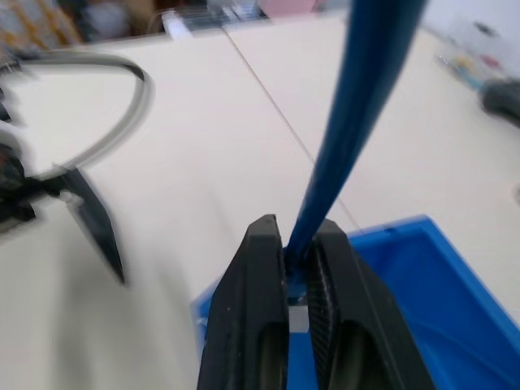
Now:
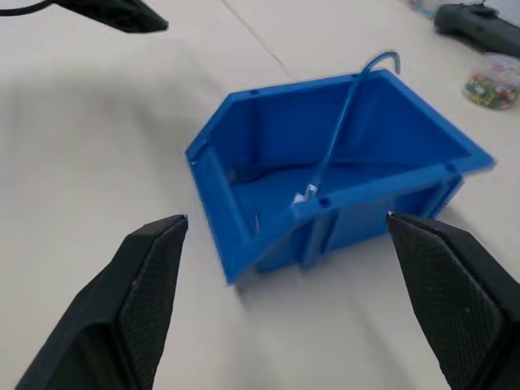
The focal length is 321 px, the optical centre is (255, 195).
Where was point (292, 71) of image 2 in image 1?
hidden
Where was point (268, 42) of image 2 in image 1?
[301, 123]
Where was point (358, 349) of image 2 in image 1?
out of view
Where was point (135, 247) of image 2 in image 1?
on the gripper
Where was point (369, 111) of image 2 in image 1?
[410, 262]
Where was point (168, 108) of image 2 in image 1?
[194, 210]
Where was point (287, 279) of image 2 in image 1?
out of view
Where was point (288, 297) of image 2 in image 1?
out of view
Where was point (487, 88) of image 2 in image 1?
out of view
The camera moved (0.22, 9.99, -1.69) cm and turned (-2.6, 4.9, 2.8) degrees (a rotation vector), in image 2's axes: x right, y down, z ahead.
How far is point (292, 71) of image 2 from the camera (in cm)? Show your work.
In image 1: hidden, so can't triangulate
Depth by eye ~ 41.6 cm
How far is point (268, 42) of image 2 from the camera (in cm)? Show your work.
In image 1: (301, 123)
Lens distortion: small
Corrected for the turn = (301, 123) rotated by (2.6, -4.9, -2.8) degrees = (270, 107)
Shift in y = 107 - 42 = 65 px
Pixels from centre = 107 - 195 = -88 px
Depth = (focal length * move down - pixels from centre * move ahead) / shift = (321 * 9.99 - (-88) * (-1.69)) / 65 = (3206.79 - 148.72) / 65 = 3058.07 / 65 = 47.0 cm
